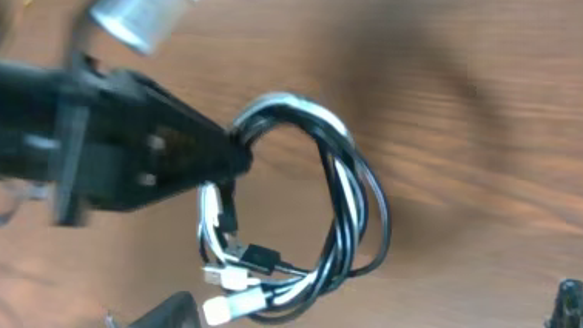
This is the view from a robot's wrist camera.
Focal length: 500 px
point-to-point distance the spot at pixel <162, 25>–the spot at pixel <522, 194> (cm): 25
point-to-point distance the spot at pixel <96, 133>–the spot at pixel <463, 230> (cm): 25
point-to-point distance the spot at pixel <164, 59>–the spot at pixel <53, 148> (cm): 42
depth to the spot at pixel <522, 194> (cm): 34
measured depth of the spot at pixel <463, 230> (cm): 35
